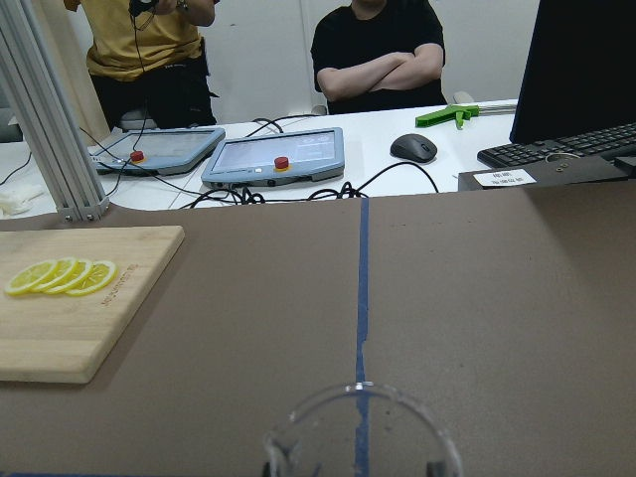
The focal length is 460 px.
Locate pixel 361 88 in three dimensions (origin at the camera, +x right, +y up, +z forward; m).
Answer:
(0.143, 0.503, 1.561)

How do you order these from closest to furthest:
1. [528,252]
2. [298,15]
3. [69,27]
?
1. [528,252]
2. [69,27]
3. [298,15]

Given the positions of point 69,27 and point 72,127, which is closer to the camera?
point 72,127

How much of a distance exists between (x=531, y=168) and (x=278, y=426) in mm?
594

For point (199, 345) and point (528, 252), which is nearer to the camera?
point (199, 345)

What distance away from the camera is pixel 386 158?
0.98 m

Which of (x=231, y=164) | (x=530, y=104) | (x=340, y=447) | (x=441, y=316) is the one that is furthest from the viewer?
(x=231, y=164)

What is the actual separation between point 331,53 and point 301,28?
0.77 m

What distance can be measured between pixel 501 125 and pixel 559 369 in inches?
32.50

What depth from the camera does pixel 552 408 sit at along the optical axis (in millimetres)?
332

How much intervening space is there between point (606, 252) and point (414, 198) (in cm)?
23.0

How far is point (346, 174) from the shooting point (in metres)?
0.94

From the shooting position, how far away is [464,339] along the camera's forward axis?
398 millimetres

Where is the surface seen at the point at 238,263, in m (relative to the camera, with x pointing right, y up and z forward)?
(-0.094, -0.031, 0.533)

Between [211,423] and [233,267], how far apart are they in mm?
205

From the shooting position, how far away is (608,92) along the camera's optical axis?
2.049 ft

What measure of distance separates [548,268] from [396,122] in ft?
2.52

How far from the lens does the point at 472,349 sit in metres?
0.39

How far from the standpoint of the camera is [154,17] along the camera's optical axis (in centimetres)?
153.4

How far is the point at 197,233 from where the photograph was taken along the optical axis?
1.978ft

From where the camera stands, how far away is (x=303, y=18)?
2262 millimetres

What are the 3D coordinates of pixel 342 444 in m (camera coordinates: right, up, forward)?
(0.016, -0.145, 0.320)

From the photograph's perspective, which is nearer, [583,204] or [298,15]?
[583,204]
